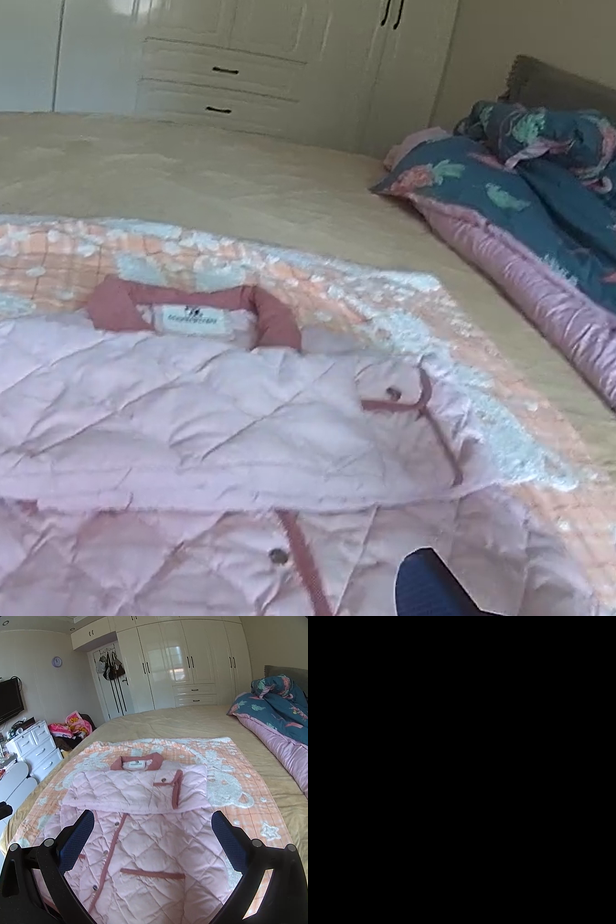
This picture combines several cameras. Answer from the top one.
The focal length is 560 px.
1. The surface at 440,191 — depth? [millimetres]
1324
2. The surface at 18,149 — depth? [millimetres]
1139
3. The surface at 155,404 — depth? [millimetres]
397
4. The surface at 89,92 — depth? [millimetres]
2395
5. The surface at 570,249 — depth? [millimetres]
1146
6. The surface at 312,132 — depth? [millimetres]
2890
